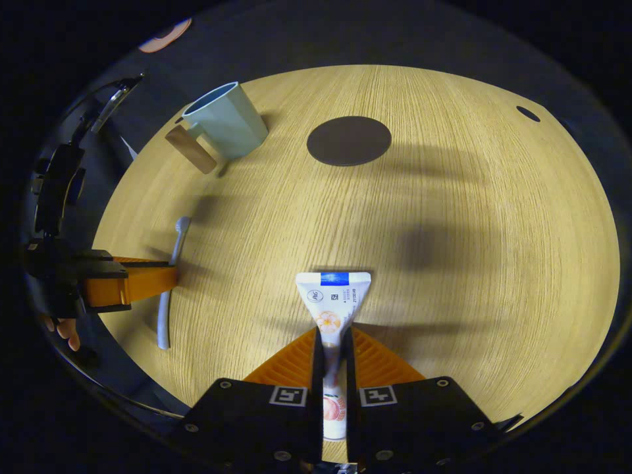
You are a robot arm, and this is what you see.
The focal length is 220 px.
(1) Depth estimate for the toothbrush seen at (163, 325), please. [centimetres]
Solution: About 16.7 cm.
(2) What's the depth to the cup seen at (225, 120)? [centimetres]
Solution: About 16.8 cm.
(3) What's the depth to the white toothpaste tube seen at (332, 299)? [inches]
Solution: About 5.2 in.
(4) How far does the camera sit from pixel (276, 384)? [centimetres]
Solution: About 7.4 cm.
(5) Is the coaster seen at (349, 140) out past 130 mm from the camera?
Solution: Yes.
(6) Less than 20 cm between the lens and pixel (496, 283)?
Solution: Yes.
